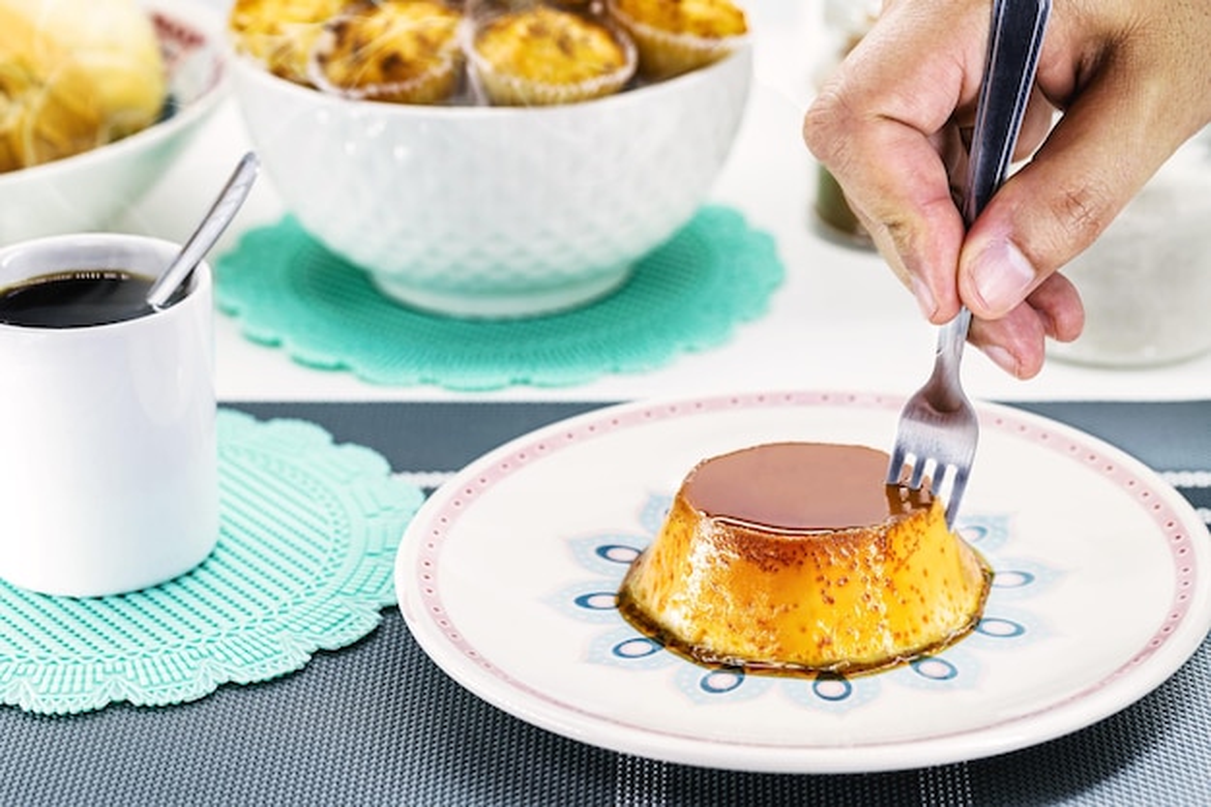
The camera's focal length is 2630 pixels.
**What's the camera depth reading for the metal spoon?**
That's 28.2 inches.

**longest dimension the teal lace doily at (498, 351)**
About 7.3 inches, I think.

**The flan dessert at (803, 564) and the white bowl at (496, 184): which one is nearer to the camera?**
Going with the flan dessert.

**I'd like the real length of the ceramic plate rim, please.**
close to 7.4 inches

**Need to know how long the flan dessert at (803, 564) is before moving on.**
3.6 inches end to end.

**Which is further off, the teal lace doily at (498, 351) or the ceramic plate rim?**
The teal lace doily, by depth.

